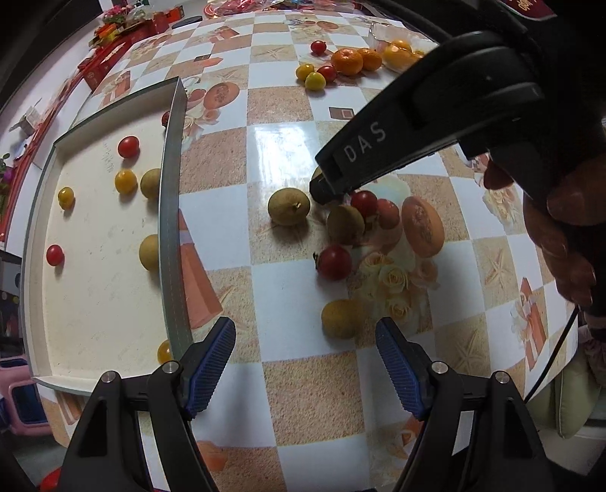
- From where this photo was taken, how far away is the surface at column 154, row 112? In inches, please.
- 7.3 in
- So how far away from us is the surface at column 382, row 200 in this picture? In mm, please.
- 176 mm
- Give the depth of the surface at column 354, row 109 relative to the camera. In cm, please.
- 20.2 cm
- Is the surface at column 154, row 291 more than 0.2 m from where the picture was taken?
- Nope
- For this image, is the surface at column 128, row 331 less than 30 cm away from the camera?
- Yep
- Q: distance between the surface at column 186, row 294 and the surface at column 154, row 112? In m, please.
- 0.214 m
